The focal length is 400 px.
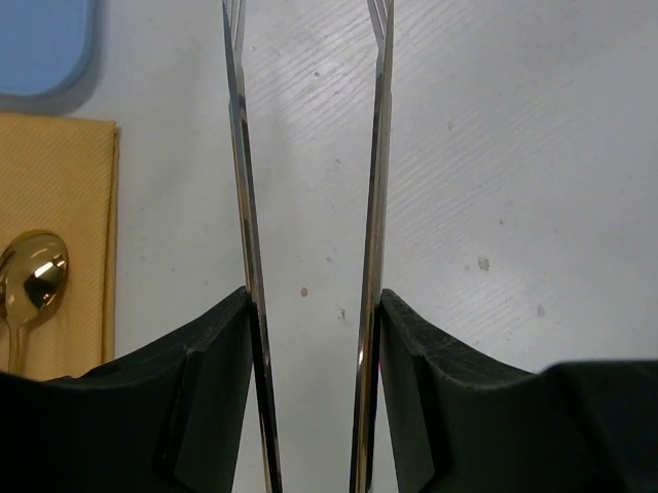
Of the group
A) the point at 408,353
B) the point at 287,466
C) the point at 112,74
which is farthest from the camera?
the point at 287,466

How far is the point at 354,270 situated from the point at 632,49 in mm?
200

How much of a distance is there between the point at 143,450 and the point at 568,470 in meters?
0.058

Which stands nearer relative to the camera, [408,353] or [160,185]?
[408,353]

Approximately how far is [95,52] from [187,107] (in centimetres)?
6.0

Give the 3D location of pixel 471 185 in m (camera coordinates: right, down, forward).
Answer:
(0.081, -0.039, 0.233)

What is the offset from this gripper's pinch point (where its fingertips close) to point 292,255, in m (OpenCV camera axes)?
(-0.017, -0.014, 0.089)

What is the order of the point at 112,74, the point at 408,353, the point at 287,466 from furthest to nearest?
the point at 287,466, the point at 112,74, the point at 408,353

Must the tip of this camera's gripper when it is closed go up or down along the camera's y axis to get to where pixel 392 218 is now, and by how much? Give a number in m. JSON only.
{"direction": "up", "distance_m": 0.036}

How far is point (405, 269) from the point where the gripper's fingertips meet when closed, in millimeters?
103

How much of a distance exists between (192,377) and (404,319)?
5.5 centimetres

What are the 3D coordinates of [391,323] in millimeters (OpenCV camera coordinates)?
(16, 19, 108)

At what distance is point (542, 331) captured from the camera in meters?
0.243

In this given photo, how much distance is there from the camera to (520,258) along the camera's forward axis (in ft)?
0.780

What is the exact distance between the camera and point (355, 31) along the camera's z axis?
223 millimetres

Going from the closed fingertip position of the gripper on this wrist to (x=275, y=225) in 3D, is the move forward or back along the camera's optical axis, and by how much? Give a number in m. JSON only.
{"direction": "forward", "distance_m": 0.087}

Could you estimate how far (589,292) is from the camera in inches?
9.43

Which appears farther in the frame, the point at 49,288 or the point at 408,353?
the point at 49,288

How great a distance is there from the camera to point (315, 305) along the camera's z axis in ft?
0.792

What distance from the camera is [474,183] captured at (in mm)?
233

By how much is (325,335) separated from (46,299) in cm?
16.7

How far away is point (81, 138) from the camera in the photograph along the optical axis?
225 millimetres

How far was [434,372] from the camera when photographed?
2.79 inches

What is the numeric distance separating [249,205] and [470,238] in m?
0.131

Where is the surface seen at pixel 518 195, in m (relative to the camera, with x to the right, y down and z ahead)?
(0.109, -0.033, 0.234)

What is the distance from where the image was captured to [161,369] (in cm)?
7.5
